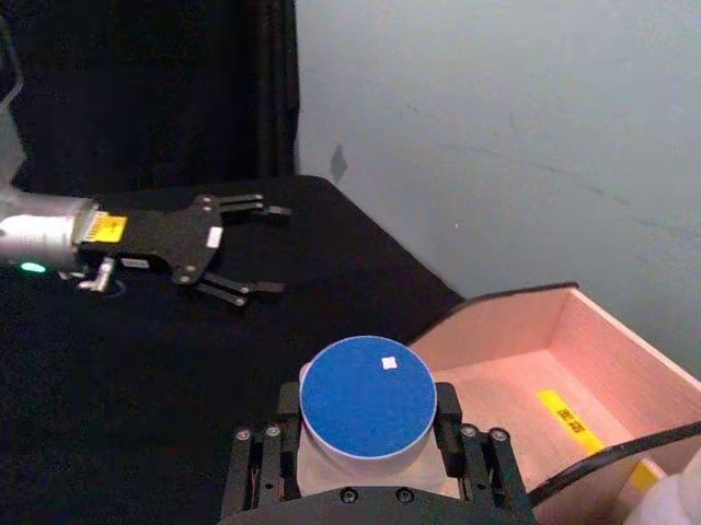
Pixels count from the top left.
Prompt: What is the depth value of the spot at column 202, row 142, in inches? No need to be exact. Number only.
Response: 35

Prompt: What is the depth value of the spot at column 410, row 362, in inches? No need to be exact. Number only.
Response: 6

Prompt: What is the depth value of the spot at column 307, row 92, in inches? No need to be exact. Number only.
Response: 34

